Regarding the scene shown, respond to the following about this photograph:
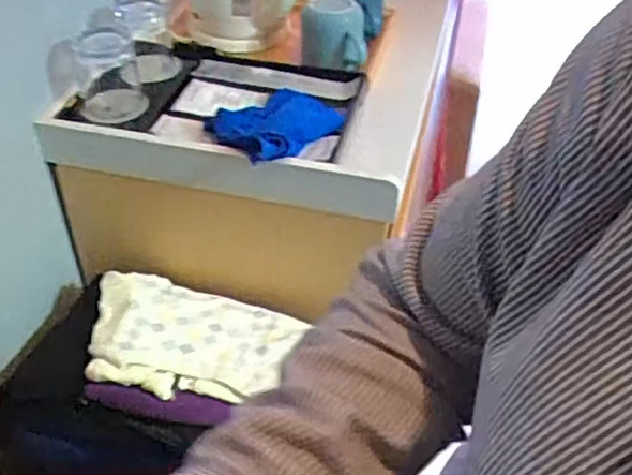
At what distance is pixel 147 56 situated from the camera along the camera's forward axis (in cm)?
83.4

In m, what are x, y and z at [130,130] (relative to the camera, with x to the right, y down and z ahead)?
(-0.192, -0.111, 0.722)

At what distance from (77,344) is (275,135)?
326 mm

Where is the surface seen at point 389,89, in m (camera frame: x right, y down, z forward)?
(0.119, -0.240, 1.160)

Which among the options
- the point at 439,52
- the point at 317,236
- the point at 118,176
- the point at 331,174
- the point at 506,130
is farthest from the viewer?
the point at 506,130

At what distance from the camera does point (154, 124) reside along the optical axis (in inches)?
30.17

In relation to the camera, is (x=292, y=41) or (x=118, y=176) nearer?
(x=118, y=176)

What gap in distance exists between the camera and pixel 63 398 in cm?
72.8

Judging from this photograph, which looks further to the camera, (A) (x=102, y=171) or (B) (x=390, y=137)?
(B) (x=390, y=137)

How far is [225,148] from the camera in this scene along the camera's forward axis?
2.333ft

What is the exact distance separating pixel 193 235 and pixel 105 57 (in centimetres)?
23.2

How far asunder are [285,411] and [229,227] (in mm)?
564

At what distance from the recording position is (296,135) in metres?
0.729

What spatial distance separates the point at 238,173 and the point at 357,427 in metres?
0.450

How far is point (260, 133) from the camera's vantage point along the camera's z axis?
70.7cm

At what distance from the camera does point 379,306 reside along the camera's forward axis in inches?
13.71

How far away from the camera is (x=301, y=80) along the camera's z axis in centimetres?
82.2

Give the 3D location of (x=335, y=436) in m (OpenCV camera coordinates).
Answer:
(0.008, 0.080, 0.287)

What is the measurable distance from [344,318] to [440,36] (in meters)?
0.923

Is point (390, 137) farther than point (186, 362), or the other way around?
point (390, 137)

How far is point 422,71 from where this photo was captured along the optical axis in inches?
47.04

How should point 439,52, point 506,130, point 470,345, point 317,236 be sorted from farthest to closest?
1. point 506,130
2. point 439,52
3. point 317,236
4. point 470,345

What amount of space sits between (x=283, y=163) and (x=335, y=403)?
425 mm
